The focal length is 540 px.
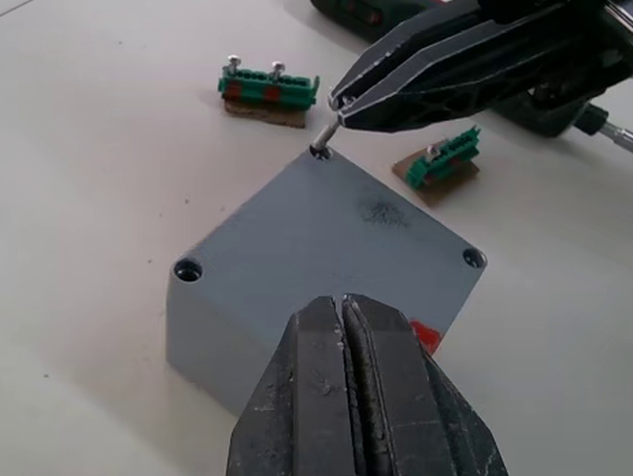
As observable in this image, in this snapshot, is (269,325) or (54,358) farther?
(54,358)

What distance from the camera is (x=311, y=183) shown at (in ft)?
0.562

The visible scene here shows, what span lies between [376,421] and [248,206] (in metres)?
0.104

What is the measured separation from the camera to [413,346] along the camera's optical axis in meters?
0.076

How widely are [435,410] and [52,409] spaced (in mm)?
139

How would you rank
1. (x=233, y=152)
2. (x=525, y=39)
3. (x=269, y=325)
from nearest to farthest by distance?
1. (x=269, y=325)
2. (x=525, y=39)
3. (x=233, y=152)

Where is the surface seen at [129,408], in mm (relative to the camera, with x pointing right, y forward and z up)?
(-60, 168, -55)

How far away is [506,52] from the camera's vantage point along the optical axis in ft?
0.534

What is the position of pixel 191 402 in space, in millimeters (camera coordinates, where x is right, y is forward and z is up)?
(-42, 174, -55)

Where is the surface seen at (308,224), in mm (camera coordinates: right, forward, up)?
(-2, 162, 4)

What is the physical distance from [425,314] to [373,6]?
8.22 inches

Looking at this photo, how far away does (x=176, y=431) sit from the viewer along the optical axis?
0.549 feet

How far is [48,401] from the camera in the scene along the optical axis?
0.161 m

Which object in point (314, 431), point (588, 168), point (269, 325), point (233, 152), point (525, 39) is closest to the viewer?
point (314, 431)

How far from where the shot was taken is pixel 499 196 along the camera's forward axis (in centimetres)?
27.8

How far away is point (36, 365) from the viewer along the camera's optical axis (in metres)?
0.167

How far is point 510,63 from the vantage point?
0.162m

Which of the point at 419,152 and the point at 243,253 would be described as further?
the point at 419,152

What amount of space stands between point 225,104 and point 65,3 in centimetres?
10.4

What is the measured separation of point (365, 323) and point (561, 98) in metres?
0.143

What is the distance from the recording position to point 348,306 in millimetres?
86
